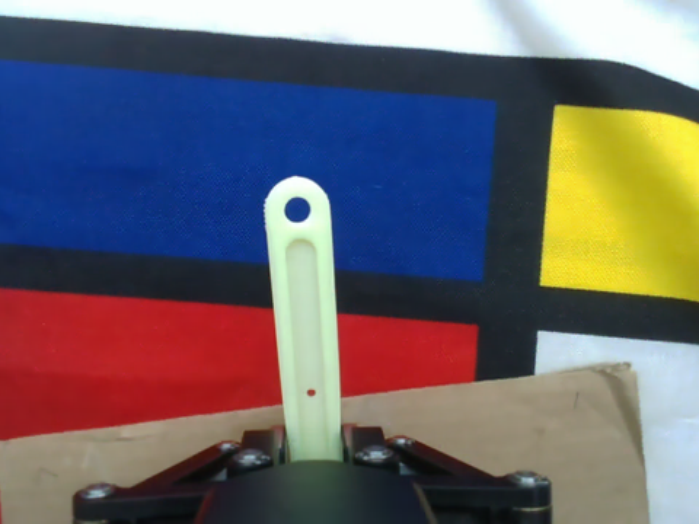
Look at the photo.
Prompt: How far is the surface at <149, 31> from where the picture was taken?
Response: 11.7 inches

Prompt: Guess how far the surface at <522, 299> is from the lens.
Response: 12.0 inches

Prompt: What's the camera's distance to the surface at <8, 395>?
Response: 11.6 inches

Prompt: Estimate how far from the lens the surface at <3, 307> is.
Response: 11.6 inches

